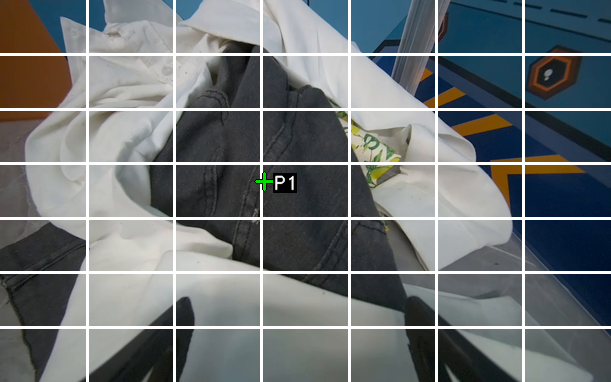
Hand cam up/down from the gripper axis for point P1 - up
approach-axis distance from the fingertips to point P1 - 2.0 in
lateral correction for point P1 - left 0.7 in
